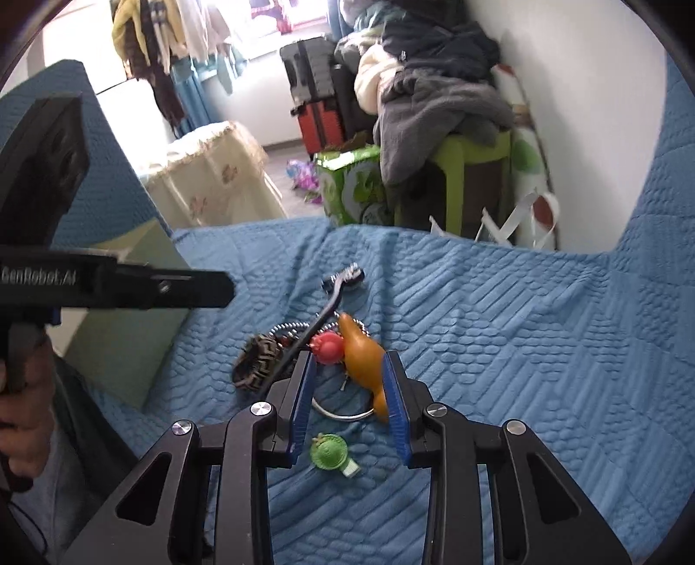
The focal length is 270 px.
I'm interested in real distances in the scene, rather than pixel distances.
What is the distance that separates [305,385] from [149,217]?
0.492 m

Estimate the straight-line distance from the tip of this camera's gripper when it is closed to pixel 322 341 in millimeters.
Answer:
59

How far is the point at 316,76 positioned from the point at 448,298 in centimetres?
142.3

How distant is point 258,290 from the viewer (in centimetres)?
27.5

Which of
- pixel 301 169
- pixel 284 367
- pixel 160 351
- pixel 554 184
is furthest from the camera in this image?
pixel 301 169

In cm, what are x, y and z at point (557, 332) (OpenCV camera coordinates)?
(18.9, 3.8, 18.0)

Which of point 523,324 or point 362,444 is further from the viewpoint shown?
point 523,324

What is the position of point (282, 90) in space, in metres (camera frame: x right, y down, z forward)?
(-0.489, -1.573, 1.631)

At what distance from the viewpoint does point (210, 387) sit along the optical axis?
0.667ft

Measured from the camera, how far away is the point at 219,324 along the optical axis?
9.92 inches

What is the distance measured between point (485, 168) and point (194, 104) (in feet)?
7.620

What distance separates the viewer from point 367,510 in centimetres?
12.5

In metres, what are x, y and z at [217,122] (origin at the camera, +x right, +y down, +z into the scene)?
(-1.122, -1.474, 1.808)

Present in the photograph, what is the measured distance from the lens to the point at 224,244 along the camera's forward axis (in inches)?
14.26

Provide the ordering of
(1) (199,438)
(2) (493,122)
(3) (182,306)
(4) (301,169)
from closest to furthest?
(1) (199,438) → (3) (182,306) → (2) (493,122) → (4) (301,169)

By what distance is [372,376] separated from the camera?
0.167 metres

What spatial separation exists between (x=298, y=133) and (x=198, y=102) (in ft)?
3.153

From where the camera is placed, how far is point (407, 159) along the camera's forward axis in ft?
1.630

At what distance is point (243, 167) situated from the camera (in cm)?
67.4

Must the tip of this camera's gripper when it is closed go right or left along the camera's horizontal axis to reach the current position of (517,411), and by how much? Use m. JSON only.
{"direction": "right", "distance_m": 0.123}

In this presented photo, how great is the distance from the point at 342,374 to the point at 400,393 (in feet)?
0.366

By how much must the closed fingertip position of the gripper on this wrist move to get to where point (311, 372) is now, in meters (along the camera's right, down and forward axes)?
(-0.015, -0.002, -0.023)

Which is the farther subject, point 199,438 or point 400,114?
point 400,114

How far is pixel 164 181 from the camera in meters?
0.443

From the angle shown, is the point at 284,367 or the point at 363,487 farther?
the point at 284,367

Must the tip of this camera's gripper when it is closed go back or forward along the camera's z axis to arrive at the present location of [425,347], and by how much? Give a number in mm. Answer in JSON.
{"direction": "forward", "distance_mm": 70}

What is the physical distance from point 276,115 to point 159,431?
2.312 meters
